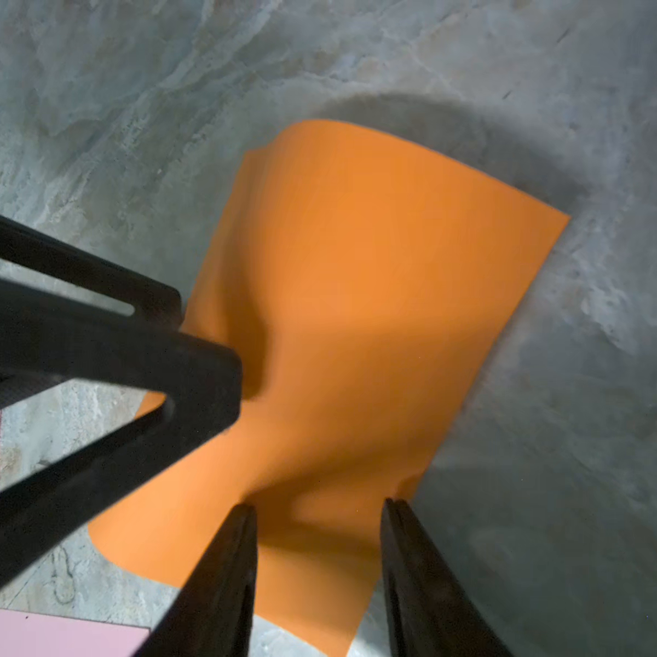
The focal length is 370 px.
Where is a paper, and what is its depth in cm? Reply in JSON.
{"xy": [368, 296], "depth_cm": 9.8}
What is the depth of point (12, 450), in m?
0.172
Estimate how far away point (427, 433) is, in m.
0.095
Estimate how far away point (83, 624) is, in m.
0.136
